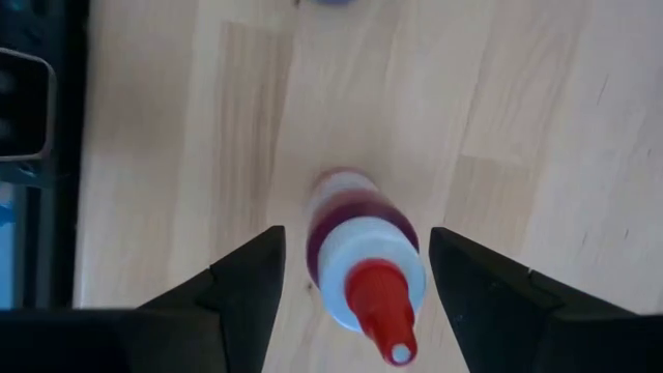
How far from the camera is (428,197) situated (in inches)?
7.01

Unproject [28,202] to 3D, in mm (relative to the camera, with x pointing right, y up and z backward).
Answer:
(-148, -9, -164)

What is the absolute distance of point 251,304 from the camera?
73 millimetres

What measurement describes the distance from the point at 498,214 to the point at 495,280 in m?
0.124

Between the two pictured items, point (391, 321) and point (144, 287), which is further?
point (144, 287)

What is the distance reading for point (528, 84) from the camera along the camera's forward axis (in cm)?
17.0

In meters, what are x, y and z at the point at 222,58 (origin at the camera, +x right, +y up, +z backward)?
(-0.052, 0.061, -0.161)

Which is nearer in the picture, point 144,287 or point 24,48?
point 24,48

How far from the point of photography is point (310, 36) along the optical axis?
161 millimetres

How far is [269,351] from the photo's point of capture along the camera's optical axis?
0.189 metres

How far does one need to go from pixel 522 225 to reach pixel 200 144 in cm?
17.6

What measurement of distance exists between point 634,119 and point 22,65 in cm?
28.6

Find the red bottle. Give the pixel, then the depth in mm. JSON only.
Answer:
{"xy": [365, 258], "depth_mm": 80}

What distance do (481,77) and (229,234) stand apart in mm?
152

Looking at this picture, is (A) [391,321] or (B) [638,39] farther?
(B) [638,39]

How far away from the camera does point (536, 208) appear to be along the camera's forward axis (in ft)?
0.598

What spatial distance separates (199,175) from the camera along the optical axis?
17.1cm

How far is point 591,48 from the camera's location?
0.553ft
